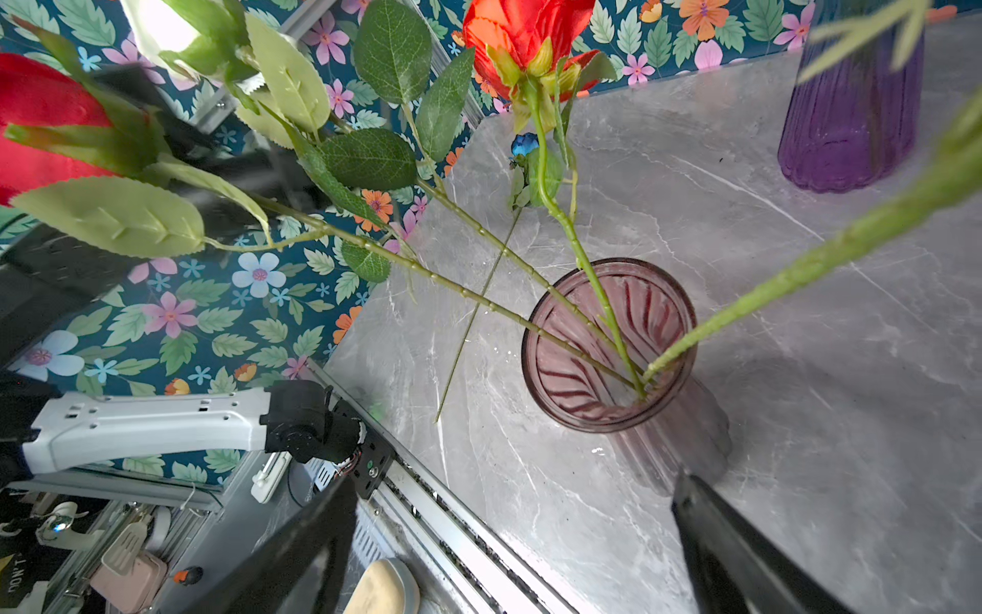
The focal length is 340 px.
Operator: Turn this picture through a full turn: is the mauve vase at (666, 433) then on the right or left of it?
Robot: Right.
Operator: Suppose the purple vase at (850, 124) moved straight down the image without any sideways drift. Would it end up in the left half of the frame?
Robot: No.
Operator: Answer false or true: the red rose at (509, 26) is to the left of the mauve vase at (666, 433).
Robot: True.
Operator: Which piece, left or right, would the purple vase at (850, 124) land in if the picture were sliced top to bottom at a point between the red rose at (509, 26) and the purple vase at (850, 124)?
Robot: Right.
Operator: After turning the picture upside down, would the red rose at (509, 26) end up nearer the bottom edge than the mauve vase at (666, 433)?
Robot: Yes.
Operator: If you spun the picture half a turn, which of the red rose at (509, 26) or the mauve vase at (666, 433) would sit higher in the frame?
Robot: The mauve vase.
